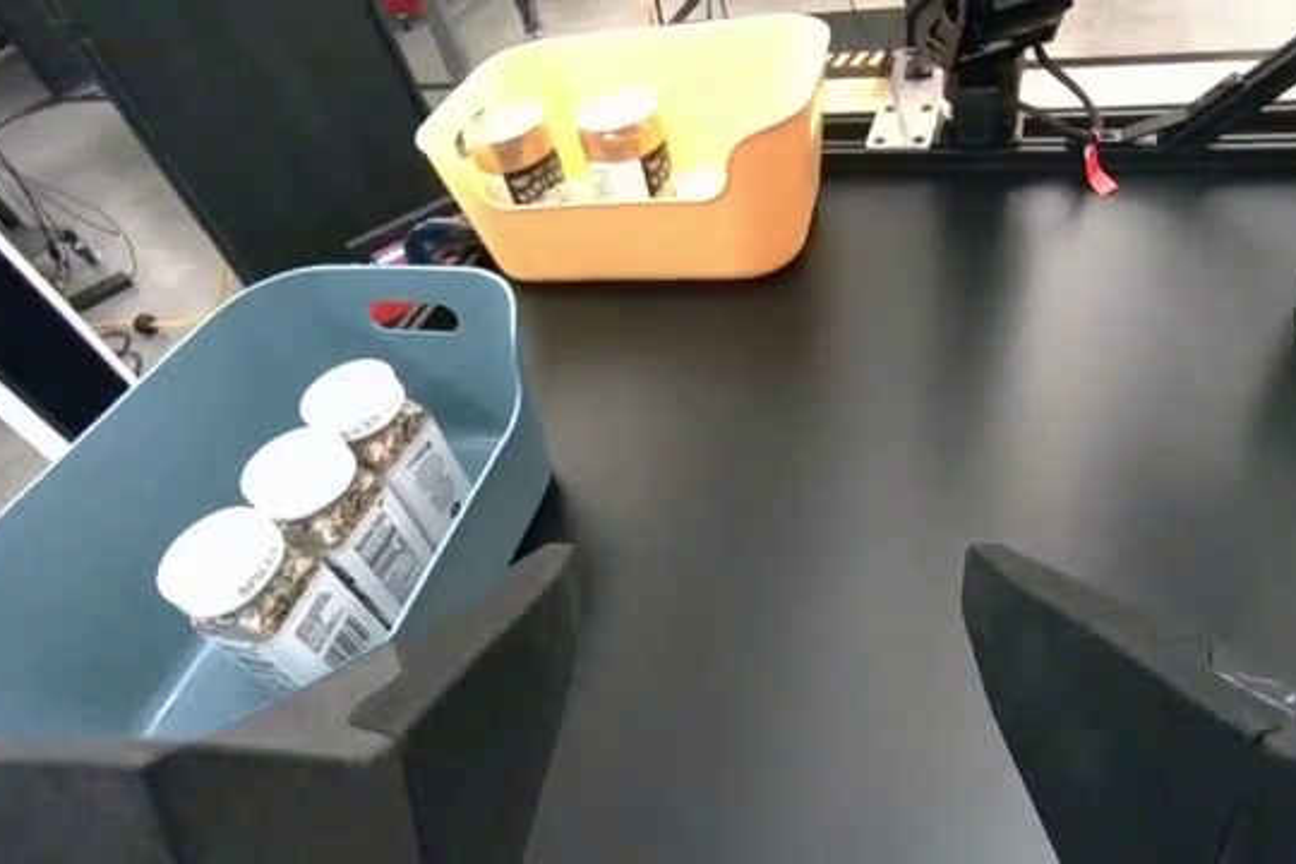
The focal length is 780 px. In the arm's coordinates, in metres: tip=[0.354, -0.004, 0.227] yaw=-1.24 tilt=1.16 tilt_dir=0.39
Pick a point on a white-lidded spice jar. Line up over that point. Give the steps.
White-lidded spice jar: at (267, 601)
Going straight down, the gripper lands: below the image
Error right in the image ≈ -0.213 m
Error up in the image ≈ 0.116 m
Image right, in the arm's axes = (cos(yaw), sin(yaw)) = (cos(-1.24), sin(-1.24)) = (0.325, -0.946)
Image up, in the arm's axes = (-sin(yaw), cos(yaw)) = (0.946, 0.325)
Move = error right * image right + error up * image up = -0.213 * (0.325, -0.946) + 0.116 * (0.946, 0.325) = (0.041, 0.239) m
Goal = tip + move = (0.354, -0.004) + (0.041, 0.239) = (0.395, 0.235) m
Distance to move = sqrt(0.041^2 + 0.239^2) = 0.242 m
Already lined up (within 0.02 m)? 0.242 >= 0.02, so no
